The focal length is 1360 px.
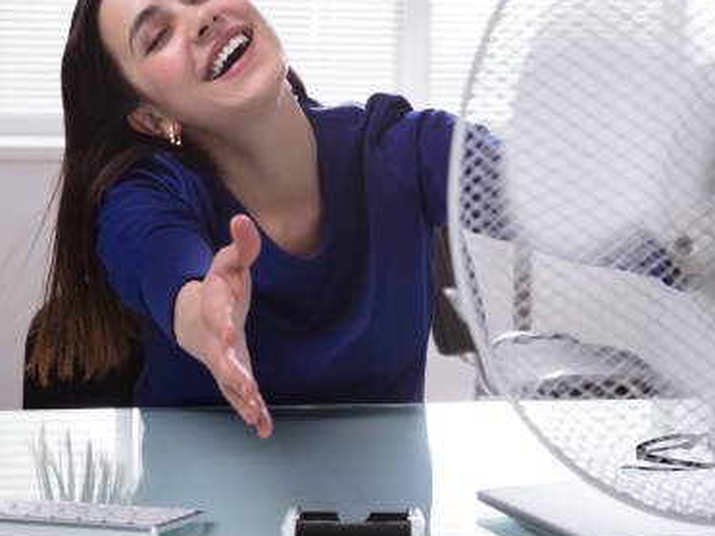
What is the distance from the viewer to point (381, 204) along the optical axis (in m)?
1.94

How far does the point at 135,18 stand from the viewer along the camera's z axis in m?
1.91

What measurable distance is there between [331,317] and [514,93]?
1.15 metres

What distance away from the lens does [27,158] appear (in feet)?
11.3

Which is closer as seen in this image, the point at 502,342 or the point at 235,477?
the point at 502,342

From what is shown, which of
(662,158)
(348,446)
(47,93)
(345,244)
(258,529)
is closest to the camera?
(662,158)

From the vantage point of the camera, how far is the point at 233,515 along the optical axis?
3.54ft

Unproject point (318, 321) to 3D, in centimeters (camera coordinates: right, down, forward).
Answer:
(-6, 8, 190)

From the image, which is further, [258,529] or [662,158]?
[258,529]

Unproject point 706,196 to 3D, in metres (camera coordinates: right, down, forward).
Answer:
(0.20, -0.04, 0.76)

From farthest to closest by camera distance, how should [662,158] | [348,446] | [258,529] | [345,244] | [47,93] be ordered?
[47,93], [345,244], [348,446], [258,529], [662,158]

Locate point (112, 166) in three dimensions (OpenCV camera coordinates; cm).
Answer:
(-34, -14, 189)

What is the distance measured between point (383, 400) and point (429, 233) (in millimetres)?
261

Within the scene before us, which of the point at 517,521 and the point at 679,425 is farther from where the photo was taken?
the point at 517,521

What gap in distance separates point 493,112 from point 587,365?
170mm

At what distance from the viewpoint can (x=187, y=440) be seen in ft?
4.49

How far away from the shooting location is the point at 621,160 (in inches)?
30.0

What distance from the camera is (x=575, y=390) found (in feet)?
2.52

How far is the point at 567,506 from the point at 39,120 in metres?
2.87

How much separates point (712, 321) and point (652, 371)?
46 millimetres

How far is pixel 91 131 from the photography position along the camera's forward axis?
1948mm

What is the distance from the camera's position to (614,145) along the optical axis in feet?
2.50

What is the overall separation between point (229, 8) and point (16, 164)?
65.0 inches
